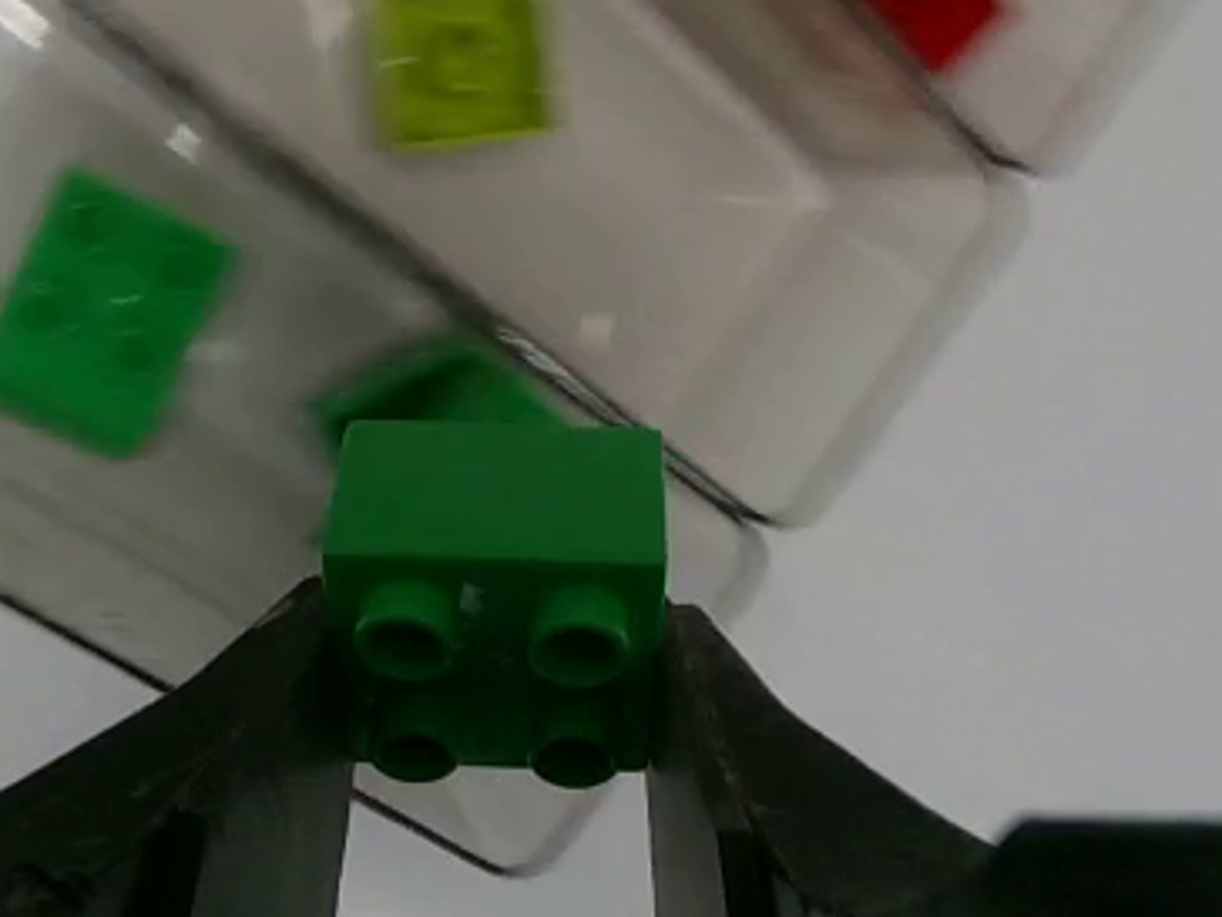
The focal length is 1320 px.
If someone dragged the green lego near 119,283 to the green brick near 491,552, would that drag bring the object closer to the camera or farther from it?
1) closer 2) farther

1

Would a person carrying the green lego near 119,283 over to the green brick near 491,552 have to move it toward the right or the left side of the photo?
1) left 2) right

2

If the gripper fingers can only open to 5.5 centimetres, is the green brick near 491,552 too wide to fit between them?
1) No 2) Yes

1

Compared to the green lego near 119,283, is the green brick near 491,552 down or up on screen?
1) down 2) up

1

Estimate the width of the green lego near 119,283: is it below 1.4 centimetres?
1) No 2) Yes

1

